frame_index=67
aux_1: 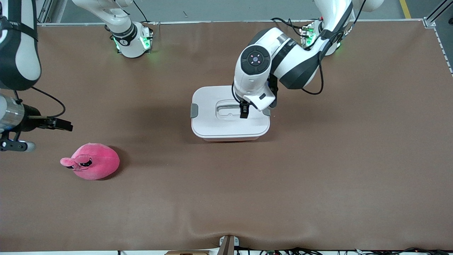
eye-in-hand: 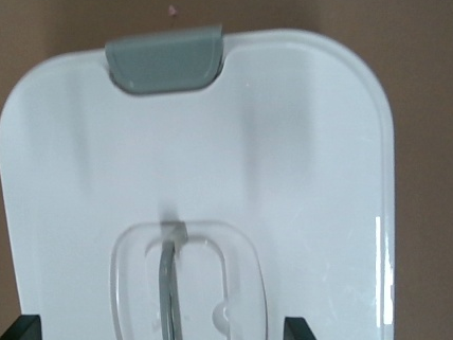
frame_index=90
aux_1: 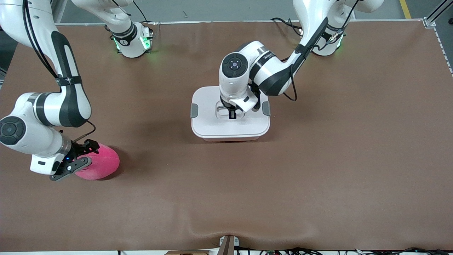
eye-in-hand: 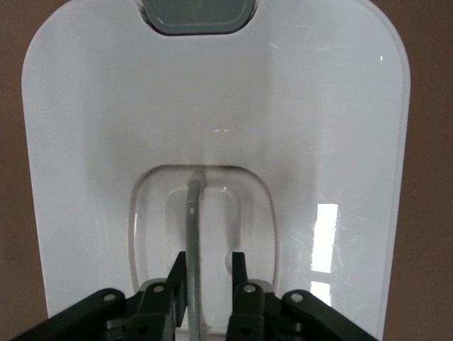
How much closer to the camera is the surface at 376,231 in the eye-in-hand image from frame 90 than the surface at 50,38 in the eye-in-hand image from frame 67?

22.7 cm

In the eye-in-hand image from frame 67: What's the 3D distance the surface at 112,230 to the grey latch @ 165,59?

10.7 cm

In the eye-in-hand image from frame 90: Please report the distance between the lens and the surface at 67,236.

18.8 cm

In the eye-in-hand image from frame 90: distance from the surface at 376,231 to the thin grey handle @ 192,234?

10.6 cm

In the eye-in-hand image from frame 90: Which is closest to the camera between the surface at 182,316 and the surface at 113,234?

the surface at 182,316

